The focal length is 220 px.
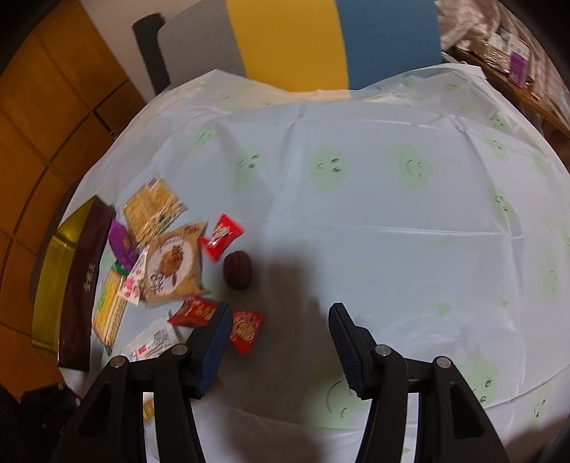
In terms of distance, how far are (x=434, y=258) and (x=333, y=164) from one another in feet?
0.468

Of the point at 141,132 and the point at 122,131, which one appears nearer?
the point at 141,132

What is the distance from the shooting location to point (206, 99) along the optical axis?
50.4cm

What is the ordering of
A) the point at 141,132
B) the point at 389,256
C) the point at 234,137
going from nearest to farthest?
the point at 389,256, the point at 234,137, the point at 141,132

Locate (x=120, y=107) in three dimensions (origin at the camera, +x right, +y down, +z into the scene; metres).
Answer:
(-0.982, -0.869, 0.863)

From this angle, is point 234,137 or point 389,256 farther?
point 234,137

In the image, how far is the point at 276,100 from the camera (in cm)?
60.0

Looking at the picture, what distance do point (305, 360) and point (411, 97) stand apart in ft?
2.365

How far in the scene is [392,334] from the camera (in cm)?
13.8

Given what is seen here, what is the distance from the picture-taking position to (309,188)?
0.701ft

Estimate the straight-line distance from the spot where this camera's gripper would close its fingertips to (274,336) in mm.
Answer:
45

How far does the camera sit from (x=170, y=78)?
0.682m

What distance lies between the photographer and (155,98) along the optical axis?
2.211 ft

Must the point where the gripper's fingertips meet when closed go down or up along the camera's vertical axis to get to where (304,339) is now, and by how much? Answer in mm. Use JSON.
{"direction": "down", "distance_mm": 32}

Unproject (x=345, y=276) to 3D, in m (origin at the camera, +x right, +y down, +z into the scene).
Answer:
(0.052, 0.023, 0.168)

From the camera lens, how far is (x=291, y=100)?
0.617 meters

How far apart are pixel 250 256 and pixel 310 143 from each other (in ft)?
0.511

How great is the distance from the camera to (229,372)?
0.502 feet

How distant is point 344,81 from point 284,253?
0.770 m

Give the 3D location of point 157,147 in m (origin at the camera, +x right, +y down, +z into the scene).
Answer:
(-0.242, -0.198, 0.350)

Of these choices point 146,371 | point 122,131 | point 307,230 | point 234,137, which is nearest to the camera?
point 146,371

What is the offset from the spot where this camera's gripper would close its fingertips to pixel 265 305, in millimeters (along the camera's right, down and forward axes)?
(-12, 10, 43)

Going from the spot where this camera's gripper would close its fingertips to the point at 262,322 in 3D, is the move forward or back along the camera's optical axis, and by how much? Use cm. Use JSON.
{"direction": "forward", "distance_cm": 3.5}

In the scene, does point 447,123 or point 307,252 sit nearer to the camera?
point 307,252

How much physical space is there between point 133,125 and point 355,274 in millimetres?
859

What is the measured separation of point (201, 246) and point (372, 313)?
16.6 centimetres

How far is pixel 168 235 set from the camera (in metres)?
0.206
